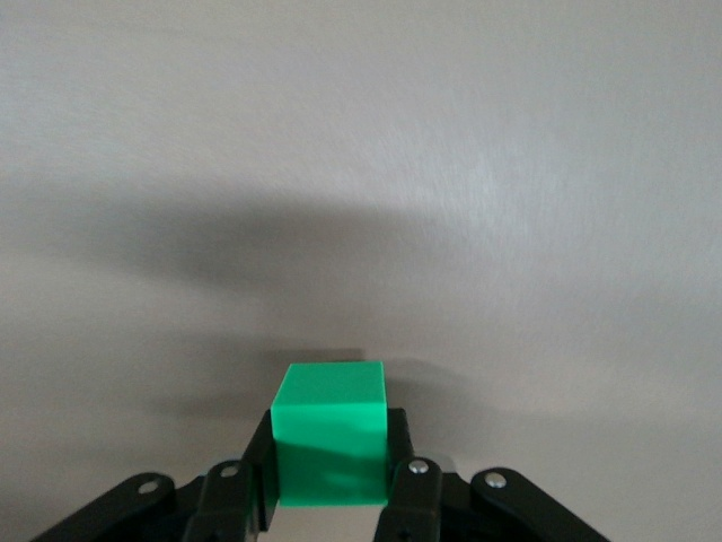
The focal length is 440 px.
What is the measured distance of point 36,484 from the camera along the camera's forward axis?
186 millimetres

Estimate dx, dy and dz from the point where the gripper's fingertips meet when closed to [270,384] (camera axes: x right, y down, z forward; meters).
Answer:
(-0.027, -0.014, 0.014)

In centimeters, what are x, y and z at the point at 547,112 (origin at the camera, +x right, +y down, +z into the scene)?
(6.8, -5.9, 16.1)

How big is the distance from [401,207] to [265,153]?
0.055 meters

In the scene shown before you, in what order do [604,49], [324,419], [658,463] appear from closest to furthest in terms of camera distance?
1. [324,419]
2. [604,49]
3. [658,463]

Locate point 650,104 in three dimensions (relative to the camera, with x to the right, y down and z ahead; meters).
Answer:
(0.106, -0.062, 0.160)

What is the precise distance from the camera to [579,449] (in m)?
0.180

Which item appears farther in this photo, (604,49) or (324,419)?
(604,49)

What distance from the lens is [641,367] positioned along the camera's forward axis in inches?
6.86

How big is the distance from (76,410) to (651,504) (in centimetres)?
24.5

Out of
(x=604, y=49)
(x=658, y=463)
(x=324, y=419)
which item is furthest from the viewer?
(x=658, y=463)

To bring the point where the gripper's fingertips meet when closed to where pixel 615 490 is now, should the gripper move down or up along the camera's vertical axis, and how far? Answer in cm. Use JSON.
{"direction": "down", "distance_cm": 3.2}

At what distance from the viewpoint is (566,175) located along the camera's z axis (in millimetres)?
164

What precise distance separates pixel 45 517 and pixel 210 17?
218 millimetres

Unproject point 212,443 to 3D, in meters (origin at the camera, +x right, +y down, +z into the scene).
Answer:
(-0.063, 0.071, 0.182)

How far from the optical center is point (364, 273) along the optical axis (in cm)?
17.1

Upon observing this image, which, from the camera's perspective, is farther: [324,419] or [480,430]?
[480,430]

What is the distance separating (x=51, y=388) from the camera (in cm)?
18.0

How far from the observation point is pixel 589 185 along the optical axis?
0.164 metres

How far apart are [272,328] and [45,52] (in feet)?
0.436

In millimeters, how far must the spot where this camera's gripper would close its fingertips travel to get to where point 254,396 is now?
38

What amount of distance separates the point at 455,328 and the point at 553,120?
8.6 cm

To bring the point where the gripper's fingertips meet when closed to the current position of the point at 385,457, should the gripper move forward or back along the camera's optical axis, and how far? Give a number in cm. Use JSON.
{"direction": "back", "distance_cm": 3.5}

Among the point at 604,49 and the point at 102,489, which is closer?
the point at 604,49

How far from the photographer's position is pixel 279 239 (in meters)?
0.169

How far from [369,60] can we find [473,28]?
3.9 centimetres

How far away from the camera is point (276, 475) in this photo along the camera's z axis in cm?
13.7
